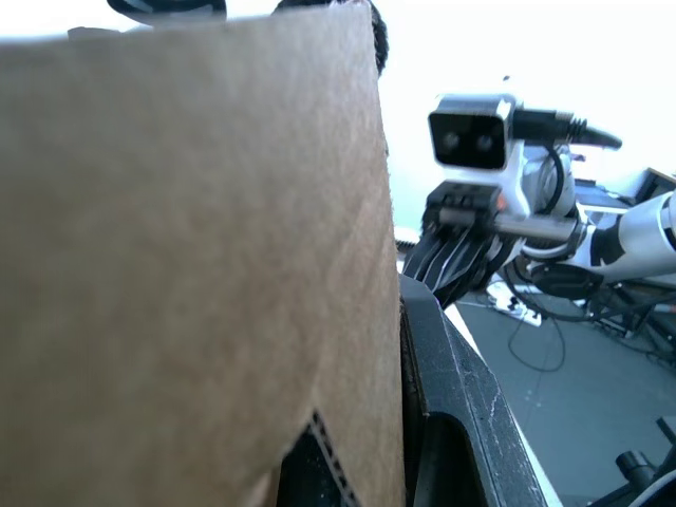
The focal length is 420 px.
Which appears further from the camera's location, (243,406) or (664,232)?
(664,232)

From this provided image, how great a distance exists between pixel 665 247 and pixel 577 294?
76 mm

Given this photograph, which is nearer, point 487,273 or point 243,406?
point 243,406

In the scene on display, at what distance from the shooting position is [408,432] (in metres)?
0.06

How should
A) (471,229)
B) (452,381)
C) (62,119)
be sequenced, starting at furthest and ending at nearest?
(471,229)
(452,381)
(62,119)

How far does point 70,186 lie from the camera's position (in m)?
0.03

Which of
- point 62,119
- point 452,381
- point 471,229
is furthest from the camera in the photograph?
point 471,229

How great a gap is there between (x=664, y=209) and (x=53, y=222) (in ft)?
1.34

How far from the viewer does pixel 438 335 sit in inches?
2.68

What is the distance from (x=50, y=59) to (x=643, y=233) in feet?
1.31

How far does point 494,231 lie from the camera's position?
0.23m

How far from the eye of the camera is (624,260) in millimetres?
338

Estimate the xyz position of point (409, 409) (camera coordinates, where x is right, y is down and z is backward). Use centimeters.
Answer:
(1.1, 2.3, -6.2)

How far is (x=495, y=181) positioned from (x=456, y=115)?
46mm

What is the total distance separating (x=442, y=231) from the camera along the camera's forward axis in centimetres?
24.6

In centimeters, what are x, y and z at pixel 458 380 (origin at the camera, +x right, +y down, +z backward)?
(1.8, 1.9, -6.2)

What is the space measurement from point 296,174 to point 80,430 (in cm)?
3.5

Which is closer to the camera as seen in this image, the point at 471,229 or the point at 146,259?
the point at 146,259

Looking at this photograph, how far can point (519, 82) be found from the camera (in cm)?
20.9

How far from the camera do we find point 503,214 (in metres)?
0.24

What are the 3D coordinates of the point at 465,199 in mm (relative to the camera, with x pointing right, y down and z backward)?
(73, -31, -237)

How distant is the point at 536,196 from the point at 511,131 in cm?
8.4

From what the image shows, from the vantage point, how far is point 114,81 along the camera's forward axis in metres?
0.04
